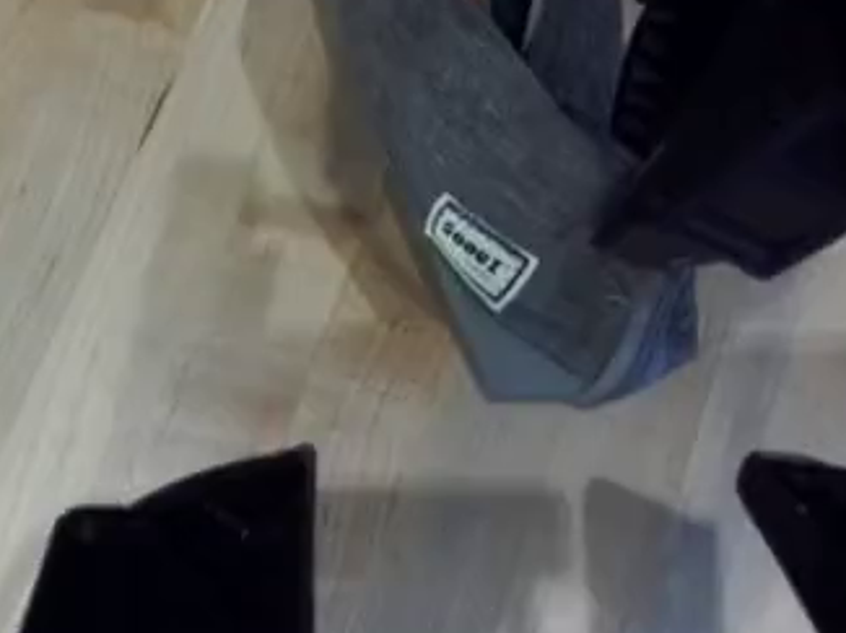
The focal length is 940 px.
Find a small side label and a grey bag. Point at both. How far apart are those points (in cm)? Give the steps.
Small side label: at (489, 260), depth ≈ 28.8 cm
Grey bag: at (483, 105), depth ≈ 27.1 cm
Difference in the image plane ≈ 4.3 cm
Depth difference = 28.8 - 27.1 = 1.7 cm
Distance = √(difference in the image plane² + depth difference²) = √(4.3² + 1.7²) = 4.6 cm
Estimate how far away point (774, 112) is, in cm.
18.7
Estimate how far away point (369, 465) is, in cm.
33.2
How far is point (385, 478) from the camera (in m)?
0.331
